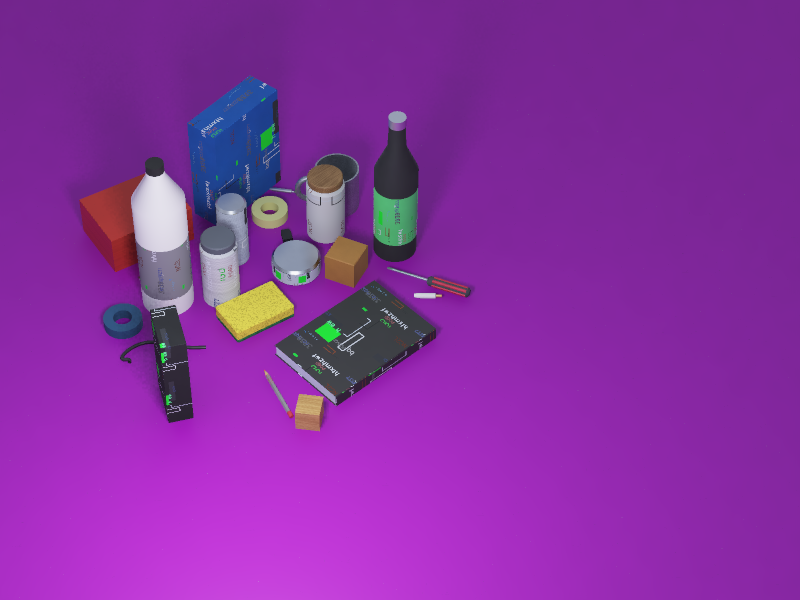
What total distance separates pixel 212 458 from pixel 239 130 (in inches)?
23.72

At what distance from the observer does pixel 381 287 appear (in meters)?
3.19

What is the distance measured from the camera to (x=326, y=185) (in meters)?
3.20

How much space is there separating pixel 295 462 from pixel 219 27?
3.679 feet

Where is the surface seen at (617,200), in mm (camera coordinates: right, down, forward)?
(395, -181, 3385)

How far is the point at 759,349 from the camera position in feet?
10.29

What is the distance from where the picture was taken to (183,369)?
292.3cm

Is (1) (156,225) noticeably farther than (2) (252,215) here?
No

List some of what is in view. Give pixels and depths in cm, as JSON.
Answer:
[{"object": "book", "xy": [355, 342], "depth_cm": 310.1}, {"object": "box", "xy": [172, 363], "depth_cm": 290.6}]

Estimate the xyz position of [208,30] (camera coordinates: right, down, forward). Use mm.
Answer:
(-381, -536, 3707)

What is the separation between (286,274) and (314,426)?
0.33 meters

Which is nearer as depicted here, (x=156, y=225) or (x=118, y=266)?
(x=156, y=225)

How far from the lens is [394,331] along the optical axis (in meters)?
3.12

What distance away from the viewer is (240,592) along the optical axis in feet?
9.12

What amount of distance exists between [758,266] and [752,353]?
21.0 cm

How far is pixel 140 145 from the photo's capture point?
3.47 m

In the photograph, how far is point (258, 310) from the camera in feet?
10.31
